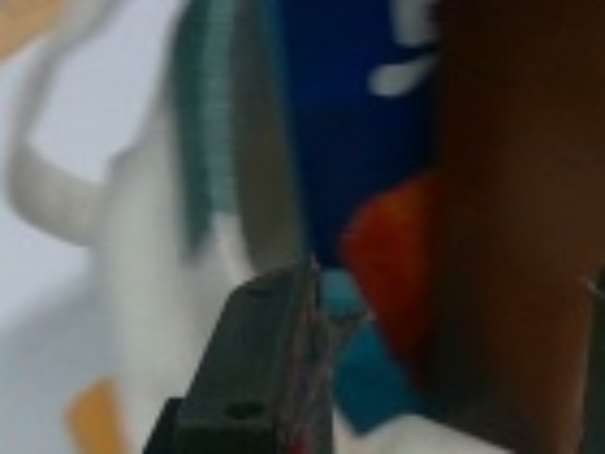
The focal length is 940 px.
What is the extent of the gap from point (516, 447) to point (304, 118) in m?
0.10

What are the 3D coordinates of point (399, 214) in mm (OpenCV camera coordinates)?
(22, -3, 213)

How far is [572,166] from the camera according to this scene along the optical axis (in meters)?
0.17

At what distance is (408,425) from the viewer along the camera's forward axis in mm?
205

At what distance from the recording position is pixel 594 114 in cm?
15.5

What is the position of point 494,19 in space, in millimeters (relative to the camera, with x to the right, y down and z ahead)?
(33, -36, 164)

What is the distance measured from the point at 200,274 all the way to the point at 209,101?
0.03 m

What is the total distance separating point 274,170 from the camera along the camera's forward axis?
188 millimetres

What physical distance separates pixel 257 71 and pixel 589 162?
0.203 ft

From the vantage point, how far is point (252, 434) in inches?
2.90

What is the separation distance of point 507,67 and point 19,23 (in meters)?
0.41

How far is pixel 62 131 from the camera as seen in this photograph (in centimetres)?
41.9

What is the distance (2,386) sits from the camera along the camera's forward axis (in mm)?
315

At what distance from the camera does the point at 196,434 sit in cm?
7.5

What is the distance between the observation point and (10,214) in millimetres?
381

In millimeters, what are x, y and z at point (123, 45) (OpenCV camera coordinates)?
(-84, -85, 465)

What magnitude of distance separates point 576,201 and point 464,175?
0.105ft

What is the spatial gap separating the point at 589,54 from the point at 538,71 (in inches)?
0.50
